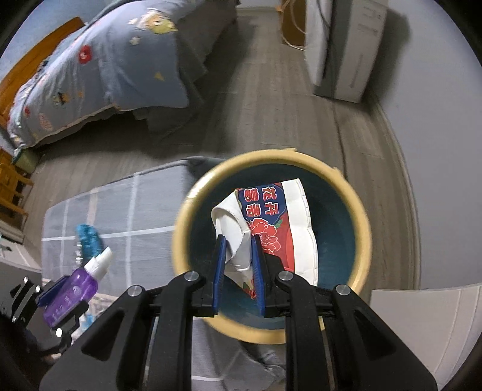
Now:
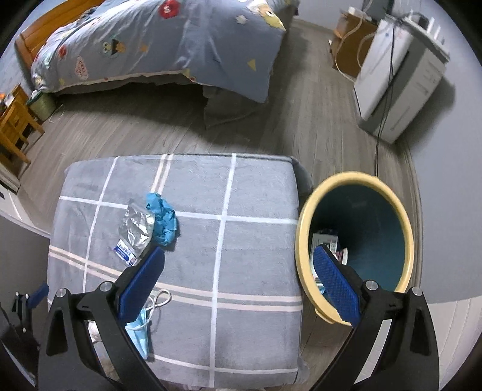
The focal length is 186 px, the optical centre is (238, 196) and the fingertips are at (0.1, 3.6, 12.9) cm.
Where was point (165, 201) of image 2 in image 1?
[92, 228]
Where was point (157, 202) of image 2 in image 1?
[83, 231]
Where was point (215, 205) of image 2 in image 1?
[124, 223]
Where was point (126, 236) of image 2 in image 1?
[77, 260]
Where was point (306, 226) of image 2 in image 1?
[179, 230]
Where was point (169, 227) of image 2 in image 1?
[95, 248]
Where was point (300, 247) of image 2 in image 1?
[176, 253]
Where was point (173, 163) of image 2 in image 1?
[99, 194]
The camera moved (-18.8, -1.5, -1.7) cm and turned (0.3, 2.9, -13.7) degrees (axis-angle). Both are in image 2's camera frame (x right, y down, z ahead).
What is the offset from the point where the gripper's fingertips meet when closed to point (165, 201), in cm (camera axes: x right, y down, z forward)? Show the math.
Same point in image 1: (92, 228)
Lens distortion: too large to triangulate
Depth by eye ~ 27.1 cm
Right of the camera ~ -11.3 cm
Down from the camera ~ 0.8 cm
From the fingertips = (right, down, depth) - fingertips = (-11.3, 0.8, 27.1) - (0.1, 3.6, 12.9) = (-11.4, -2.8, 14.2) cm
Between the fingers? no
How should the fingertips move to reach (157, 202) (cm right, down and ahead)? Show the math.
Same point in image 1: (83, 231)
Lens distortion: too large to triangulate
Depth by eye ~ 25.2 cm
Right of the camera ~ -11.7 cm
Down from the camera ~ 0.9 cm
From the fingertips = (right, down, depth) - fingertips = (-11.7, 0.9, 25.2) - (0.1, 3.6, 12.9) = (-11.8, -2.7, 12.3) cm
Between the fingers? no
